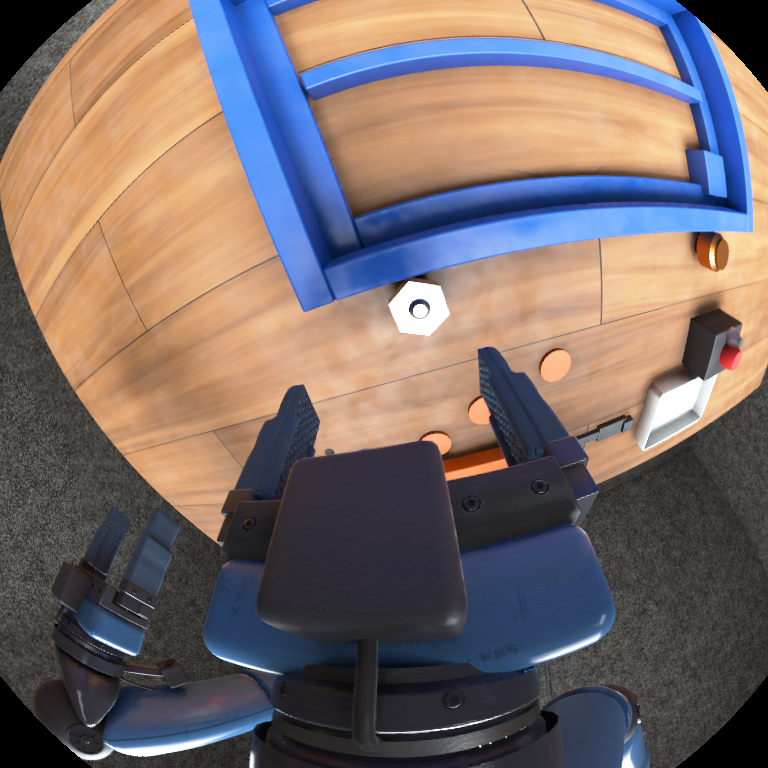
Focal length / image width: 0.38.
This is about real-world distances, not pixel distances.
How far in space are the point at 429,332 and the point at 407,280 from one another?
0.042 meters

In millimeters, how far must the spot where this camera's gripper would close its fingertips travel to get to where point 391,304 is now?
70

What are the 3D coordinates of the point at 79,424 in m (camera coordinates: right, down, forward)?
(-1.867, 0.248, 1.063)

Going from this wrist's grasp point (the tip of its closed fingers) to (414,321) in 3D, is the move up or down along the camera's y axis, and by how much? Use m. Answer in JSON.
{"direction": "up", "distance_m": 0.047}

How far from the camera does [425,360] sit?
255 mm

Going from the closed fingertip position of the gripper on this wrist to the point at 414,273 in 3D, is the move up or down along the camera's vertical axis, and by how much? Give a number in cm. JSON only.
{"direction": "up", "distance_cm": 6.6}

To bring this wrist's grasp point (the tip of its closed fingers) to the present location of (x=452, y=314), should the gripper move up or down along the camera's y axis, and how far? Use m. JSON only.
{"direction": "up", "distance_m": 0.059}

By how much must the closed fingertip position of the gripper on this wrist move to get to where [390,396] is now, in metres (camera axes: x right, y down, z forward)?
(0.001, 0.010, 0.118)

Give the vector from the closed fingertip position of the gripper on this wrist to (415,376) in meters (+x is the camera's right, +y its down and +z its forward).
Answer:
(0.024, -0.009, 0.106)

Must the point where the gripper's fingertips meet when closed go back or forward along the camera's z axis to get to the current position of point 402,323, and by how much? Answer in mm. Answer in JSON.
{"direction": "forward", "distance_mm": 48}

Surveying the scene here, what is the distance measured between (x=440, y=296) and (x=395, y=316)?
35mm

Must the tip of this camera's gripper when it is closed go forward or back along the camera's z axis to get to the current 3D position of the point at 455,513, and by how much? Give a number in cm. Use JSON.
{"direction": "back", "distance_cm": 9.6}

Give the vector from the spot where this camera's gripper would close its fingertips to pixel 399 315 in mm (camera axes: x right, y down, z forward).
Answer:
(6, -51, 45)

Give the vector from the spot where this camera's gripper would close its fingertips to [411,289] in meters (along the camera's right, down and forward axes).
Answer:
(0.014, -0.067, 0.034)

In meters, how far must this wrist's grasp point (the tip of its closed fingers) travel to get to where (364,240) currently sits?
0.105

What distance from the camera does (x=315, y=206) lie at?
6.60 inches

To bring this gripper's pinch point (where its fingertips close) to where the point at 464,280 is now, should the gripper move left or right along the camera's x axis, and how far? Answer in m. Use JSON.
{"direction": "right", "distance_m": 0.059}

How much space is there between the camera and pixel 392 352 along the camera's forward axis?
25.0cm

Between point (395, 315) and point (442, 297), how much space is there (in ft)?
0.118

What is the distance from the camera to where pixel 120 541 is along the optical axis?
0.184 metres
